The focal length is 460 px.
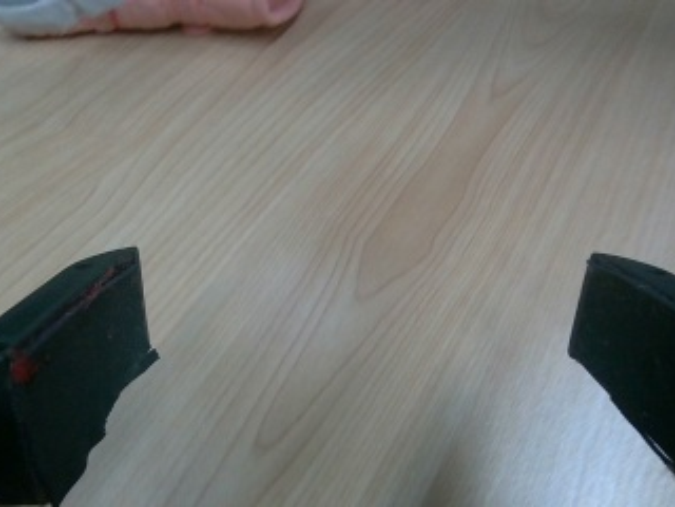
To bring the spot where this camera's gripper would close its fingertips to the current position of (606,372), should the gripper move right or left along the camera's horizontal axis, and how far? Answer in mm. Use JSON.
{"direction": "right", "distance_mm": 46}

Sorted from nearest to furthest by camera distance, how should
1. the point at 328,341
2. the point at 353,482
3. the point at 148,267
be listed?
1. the point at 353,482
2. the point at 328,341
3. the point at 148,267

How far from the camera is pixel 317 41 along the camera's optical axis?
0.846ft

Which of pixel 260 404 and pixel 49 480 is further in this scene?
pixel 260 404

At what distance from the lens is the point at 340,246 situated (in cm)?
17.6

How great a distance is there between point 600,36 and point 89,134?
0.269 m

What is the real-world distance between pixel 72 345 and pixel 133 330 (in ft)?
0.061

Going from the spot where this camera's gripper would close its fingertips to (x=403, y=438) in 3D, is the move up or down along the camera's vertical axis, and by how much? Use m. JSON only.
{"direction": "down", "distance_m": 0.047}

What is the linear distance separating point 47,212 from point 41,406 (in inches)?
6.42

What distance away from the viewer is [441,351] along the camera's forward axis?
0.151m

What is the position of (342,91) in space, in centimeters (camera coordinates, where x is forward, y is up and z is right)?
(23.1, 8.1, 0.2)

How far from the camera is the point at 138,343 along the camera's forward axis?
8.8cm

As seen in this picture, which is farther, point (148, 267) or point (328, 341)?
point (148, 267)

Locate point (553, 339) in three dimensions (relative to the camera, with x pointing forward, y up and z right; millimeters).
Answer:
(152, -28, 70)

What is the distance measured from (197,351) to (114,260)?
0.077 metres

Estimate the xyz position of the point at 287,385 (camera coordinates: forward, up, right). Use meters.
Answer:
(0.146, -0.042, -0.016)

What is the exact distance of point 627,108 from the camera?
213 mm

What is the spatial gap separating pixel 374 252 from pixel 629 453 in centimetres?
9.8

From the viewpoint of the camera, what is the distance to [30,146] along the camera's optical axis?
0.219 metres

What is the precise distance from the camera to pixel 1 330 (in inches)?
2.39

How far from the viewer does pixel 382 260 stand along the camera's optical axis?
0.171 metres

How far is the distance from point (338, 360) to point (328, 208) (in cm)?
6.5

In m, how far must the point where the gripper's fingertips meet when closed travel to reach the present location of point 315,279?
0.056

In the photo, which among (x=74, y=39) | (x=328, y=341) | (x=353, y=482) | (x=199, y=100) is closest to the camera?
(x=353, y=482)

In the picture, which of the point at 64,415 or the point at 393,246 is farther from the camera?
the point at 393,246

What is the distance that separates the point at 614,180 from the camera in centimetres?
18.9

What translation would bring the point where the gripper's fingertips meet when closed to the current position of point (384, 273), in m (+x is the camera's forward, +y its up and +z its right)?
(0.054, 0.000, 0.013)
